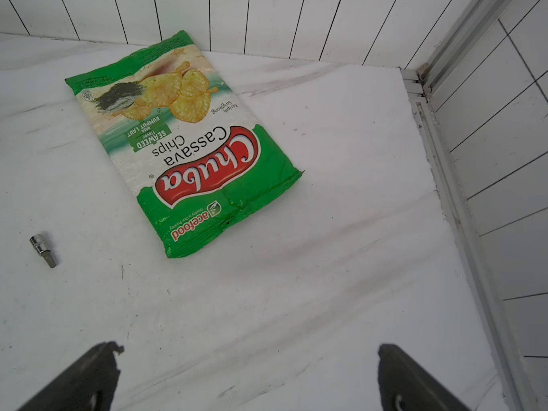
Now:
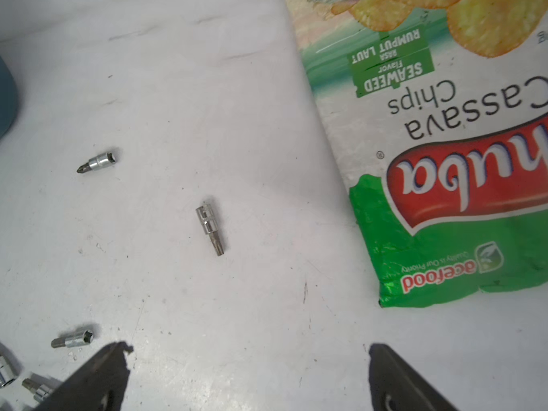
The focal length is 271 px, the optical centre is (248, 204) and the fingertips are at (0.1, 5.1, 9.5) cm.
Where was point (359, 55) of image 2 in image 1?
[130, 132]
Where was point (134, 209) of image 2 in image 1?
out of view
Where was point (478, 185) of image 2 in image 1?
[205, 178]
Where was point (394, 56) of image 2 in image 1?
[149, 129]
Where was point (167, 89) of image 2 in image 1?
[4, 173]
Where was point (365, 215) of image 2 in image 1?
[147, 208]
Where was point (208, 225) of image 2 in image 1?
[39, 248]
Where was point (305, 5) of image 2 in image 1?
[96, 114]
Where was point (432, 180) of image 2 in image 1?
[180, 180]
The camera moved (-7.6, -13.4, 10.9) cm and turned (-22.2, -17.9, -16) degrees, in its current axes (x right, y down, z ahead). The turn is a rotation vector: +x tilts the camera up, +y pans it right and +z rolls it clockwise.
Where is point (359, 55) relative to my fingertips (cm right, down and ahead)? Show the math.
Same point in image 1: (130, 132)
Lens distortion: small
Corrected for the turn = (130, 132) rotated by (22.2, 17.9, 16) degrees = (249, -13)
Shift in x = 249 - 359 = -110 px
Pixels from centre = 249 - 248 = 1 px
Depth = (focal length * move right - pixels from centre * move ahead) / shift = (271 * (-7.6) - 1 * 10.9) / (-110) = (-2059.6 - 10.9) / (-110) = -2070.5 / (-110) = 18.8 cm
Right of the camera ≈ 7.7 cm
Down from the camera ≈ -9.6 cm
Offset = (right, down, depth) - fingertips = (7.7, -9.6, 18.8) - (0.1, 5.1, 9.5) = (7.6, -14.7, 9.3) cm
Would the fingertips close on that exact spot? no
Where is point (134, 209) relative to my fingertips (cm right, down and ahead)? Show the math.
Same point in image 1: out of view, so can't triangulate
Depth ≈ 21.6 cm
Right of the camera = (x - centre x) * depth / focal length = (134 - 248) * 21.6 / 271 = -9.1 cm
Down from the camera = (y - centre y) * depth / focal length = (209 - 204) * 21.6 / 271 = 0.4 cm
Offset = (right, down, depth) - fingertips = (-9.1, 0.4, 21.6) - (0.1, 5.1, 9.5) = (-9.2, -4.7, 12.1) cm
Would the fingertips close on that exact spot? no
